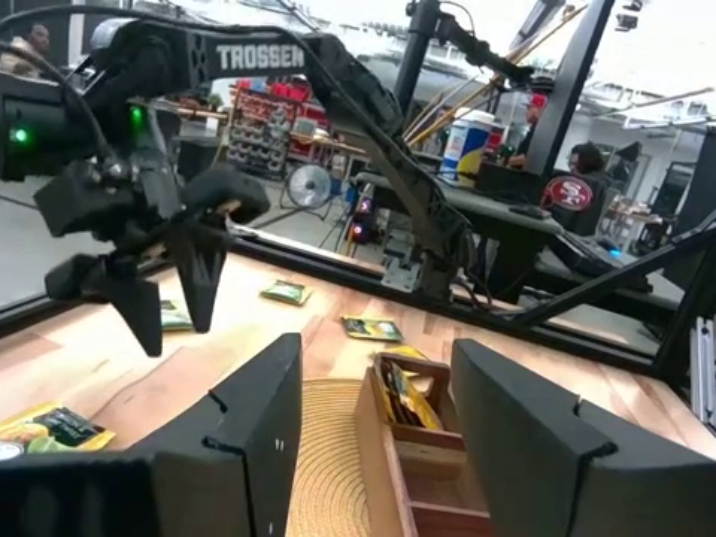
1. please estimate depth for the surface at x=199, y=188
I need it in centimeters. Answer in a sentence.
I'd estimate 35.1 cm.
2. Estimate the camera's range to the tray at x=413, y=449. I need it in centimeters. Tell me briefly.
Depth: 34.3 cm.
3. Camera-to-surface at x=546, y=231 range (centimeters)? Tell me briefly.
About 95.8 cm.
4. Estimate how far from the lens the surface at x=17, y=321 is. I need it in centimeters. Tell me briefly.
Depth: 41.2 cm.
